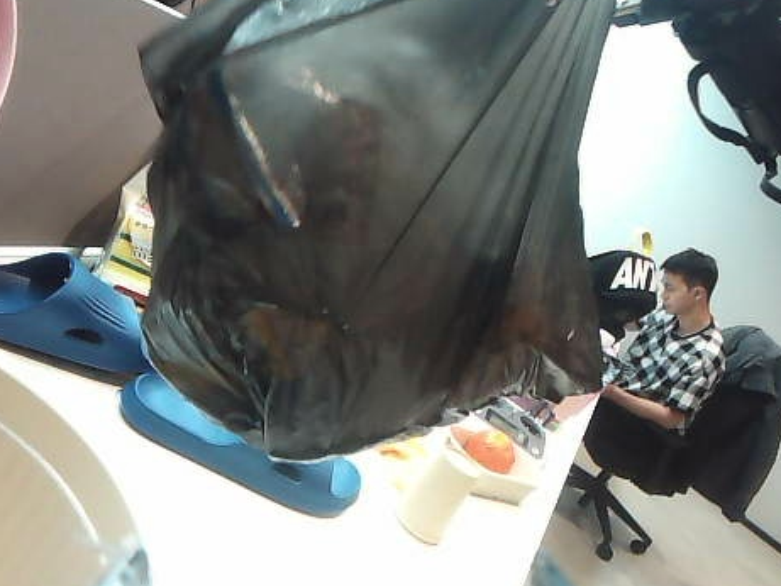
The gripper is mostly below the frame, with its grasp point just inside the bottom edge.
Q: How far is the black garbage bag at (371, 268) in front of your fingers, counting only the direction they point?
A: Approximately 0.270 m
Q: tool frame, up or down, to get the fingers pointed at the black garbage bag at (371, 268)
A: Down
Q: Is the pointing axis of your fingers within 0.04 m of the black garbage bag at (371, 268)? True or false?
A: False
